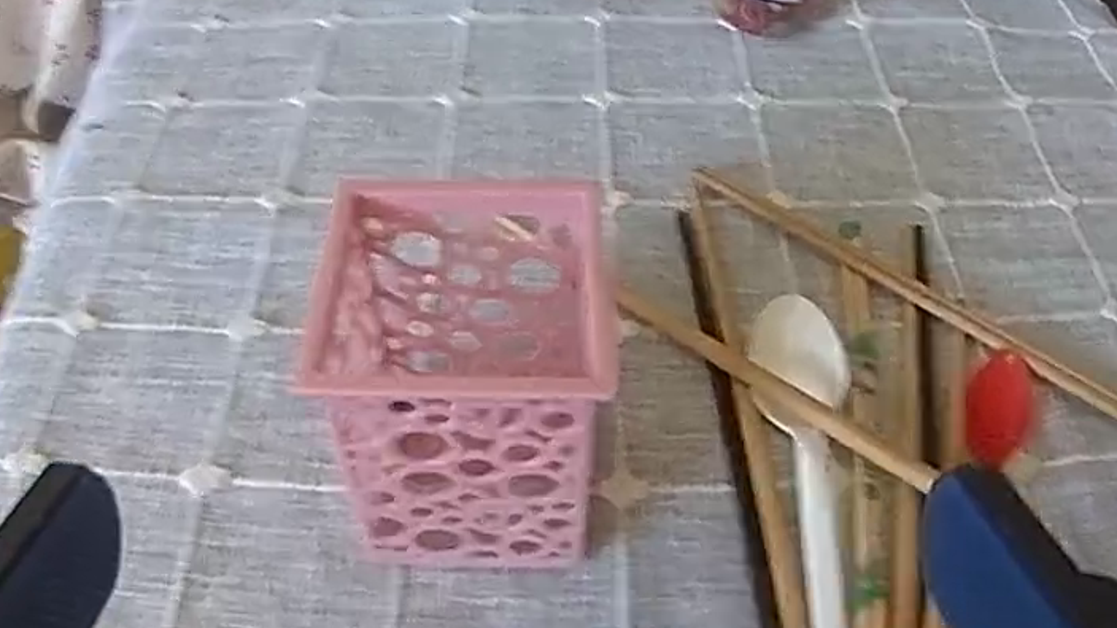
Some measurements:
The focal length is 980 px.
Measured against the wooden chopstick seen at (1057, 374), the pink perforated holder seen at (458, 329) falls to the left in the image.
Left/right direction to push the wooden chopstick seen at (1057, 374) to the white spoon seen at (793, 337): left.
